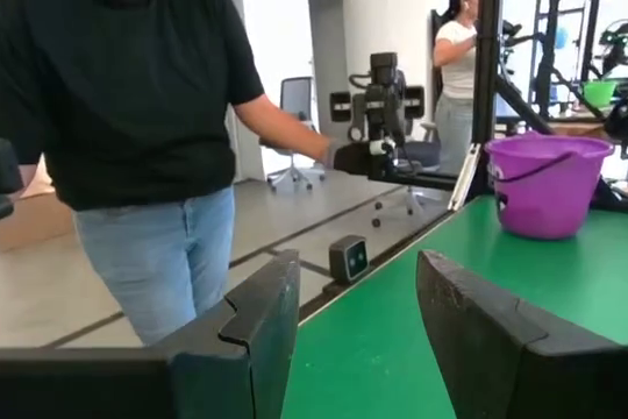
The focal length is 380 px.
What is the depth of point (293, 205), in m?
3.733
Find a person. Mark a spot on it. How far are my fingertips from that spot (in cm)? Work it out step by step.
Where the fingertips would meet: pixel (369, 272), depth ≈ 10.9 cm
Person: pixel (136, 116), depth ≈ 58.6 cm
Ahead = object depth − fingertip depth = 58.6 − 10.9 = 47.7 cm
Right of the fingertips ≈ -31.8 cm
Down from the fingertips ≈ -16.1 cm
Total distance = √(ahead² + right² + down²) = √(47.7² + (-31.8)² + (-16.1)²) = 59.5 cm
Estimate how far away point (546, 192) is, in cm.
51.0
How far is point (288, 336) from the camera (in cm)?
9.0
